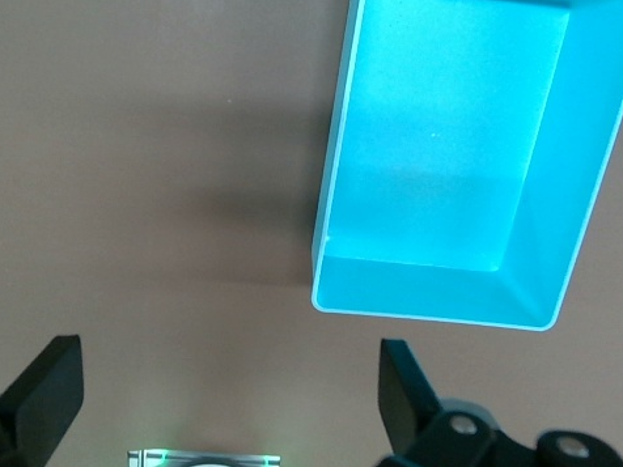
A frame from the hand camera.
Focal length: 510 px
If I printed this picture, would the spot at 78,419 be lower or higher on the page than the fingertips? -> Lower.
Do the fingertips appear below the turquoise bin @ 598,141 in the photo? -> Yes.
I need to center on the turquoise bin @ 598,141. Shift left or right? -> Right.
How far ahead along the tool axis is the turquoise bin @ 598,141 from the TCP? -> 28.4 cm.
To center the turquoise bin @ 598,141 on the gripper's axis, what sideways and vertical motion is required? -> 30.5 cm right and 5.0 cm up.
